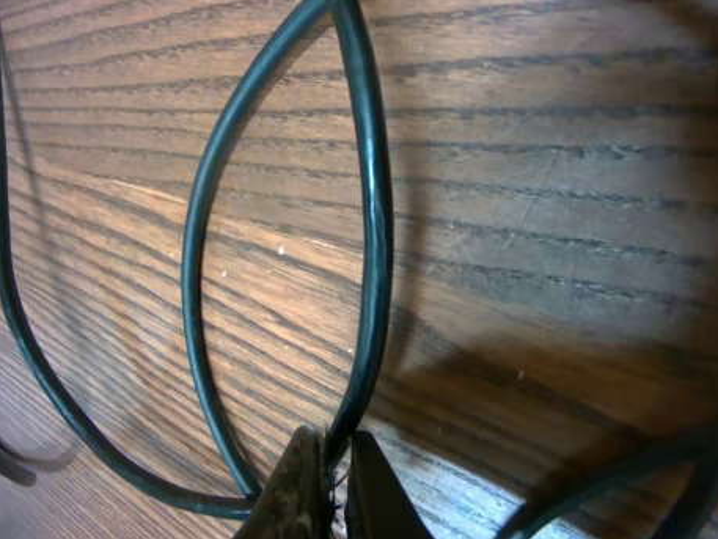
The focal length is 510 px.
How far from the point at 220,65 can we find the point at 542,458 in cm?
10.3

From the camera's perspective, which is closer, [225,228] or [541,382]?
[541,382]

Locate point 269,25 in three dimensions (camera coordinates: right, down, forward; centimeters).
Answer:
(-1.9, -5.0, 10.4)

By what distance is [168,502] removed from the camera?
0.145 meters

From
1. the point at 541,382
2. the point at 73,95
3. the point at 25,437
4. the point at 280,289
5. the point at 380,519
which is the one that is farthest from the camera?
the point at 25,437

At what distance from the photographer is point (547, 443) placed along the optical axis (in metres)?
0.089

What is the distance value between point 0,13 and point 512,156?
0.168 m

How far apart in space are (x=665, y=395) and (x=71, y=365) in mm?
171

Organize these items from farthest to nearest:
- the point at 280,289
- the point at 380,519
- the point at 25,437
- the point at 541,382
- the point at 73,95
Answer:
the point at 25,437 > the point at 73,95 > the point at 280,289 > the point at 541,382 > the point at 380,519

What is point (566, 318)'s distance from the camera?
84mm

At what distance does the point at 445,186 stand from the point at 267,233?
0.043 m

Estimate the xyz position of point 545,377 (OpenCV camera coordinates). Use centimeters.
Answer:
(3.2, 1.8, 8.7)

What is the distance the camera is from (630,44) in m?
0.073

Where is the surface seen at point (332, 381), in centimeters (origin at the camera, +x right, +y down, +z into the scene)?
(-0.6, 2.4, 11.1)

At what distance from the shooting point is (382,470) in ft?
0.247

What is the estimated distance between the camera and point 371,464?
7.7 cm

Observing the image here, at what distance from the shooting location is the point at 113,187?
0.460 ft

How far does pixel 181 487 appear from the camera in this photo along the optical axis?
0.145 m

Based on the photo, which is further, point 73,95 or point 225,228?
point 73,95

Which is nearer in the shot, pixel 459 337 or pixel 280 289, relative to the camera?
pixel 459 337

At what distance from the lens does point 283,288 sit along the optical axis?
0.114 m

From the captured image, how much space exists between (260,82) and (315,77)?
0.013 m
